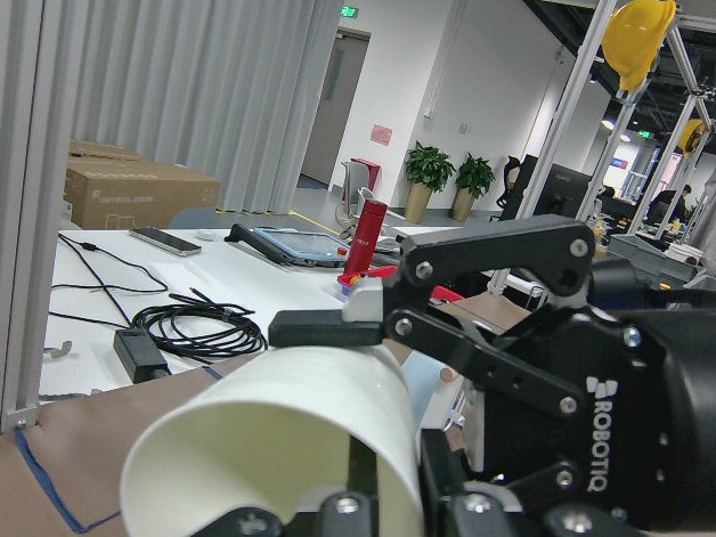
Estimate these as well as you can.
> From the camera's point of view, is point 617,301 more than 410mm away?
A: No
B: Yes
A: No
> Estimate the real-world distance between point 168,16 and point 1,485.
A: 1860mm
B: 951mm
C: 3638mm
C: 3638mm
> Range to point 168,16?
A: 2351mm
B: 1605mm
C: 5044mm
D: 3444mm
D: 3444mm
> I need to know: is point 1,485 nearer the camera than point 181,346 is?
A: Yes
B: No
A: Yes
